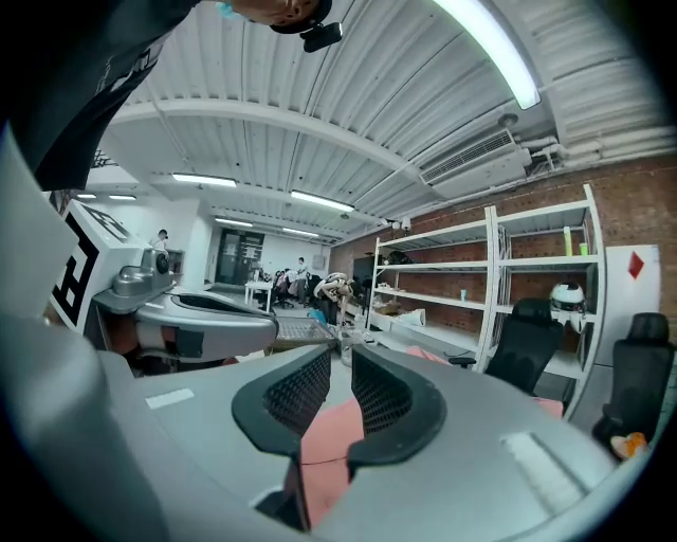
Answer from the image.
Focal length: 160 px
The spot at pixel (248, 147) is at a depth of 6.1 feet.
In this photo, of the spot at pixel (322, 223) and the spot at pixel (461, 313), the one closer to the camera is the spot at pixel (461, 313).
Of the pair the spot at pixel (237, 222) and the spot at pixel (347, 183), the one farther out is the spot at pixel (237, 222).
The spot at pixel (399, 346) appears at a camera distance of 7.6 feet.
